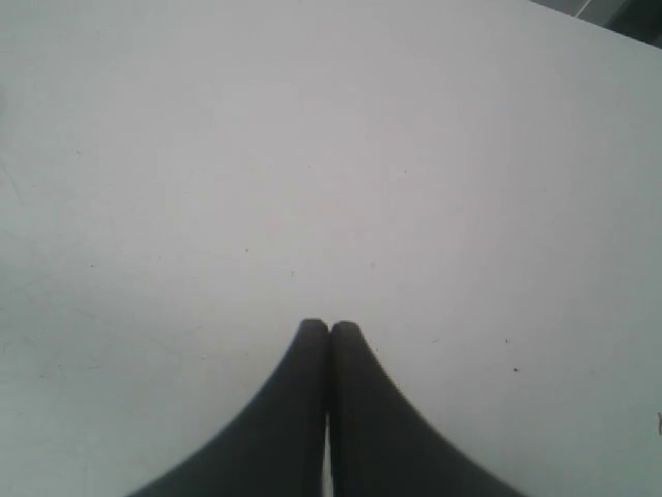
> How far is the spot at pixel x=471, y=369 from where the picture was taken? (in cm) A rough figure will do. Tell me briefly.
Approximately 34 centimeters.
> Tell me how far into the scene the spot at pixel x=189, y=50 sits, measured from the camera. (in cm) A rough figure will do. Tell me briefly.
Roughly 41 centimeters.
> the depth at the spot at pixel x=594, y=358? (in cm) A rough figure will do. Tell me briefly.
Estimated at 35 centimeters.
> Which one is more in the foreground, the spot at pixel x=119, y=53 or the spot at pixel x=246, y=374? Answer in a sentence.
The spot at pixel x=246, y=374 is closer to the camera.
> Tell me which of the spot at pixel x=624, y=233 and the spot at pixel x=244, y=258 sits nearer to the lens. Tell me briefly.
Closer: the spot at pixel x=244, y=258
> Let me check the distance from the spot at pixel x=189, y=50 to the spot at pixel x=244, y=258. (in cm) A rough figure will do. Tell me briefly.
Approximately 18 centimeters.
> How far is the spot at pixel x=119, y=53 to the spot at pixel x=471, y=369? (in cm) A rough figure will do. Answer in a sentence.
The distance is about 34 centimeters.
